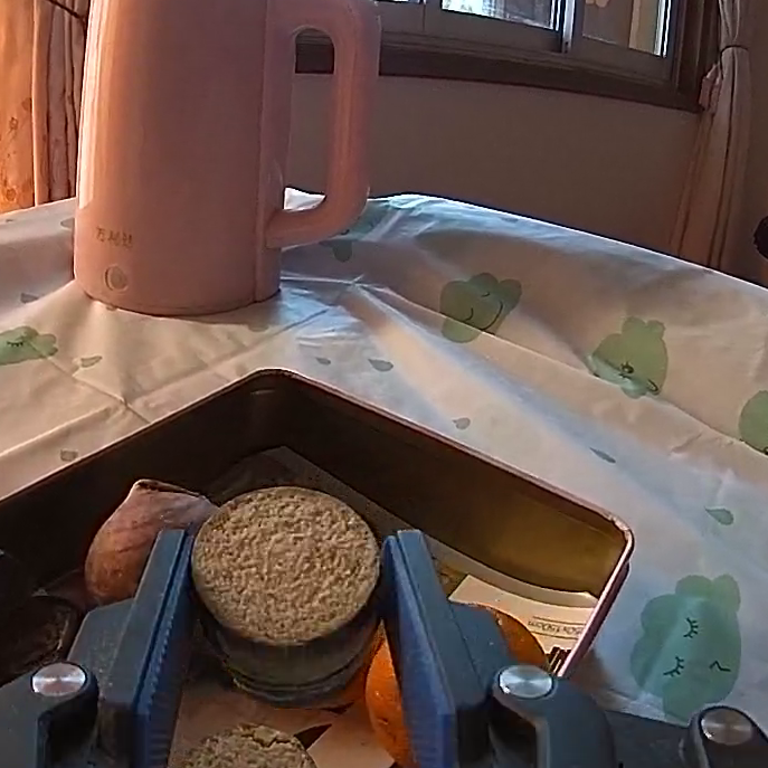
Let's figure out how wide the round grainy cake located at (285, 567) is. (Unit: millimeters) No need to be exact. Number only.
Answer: 31
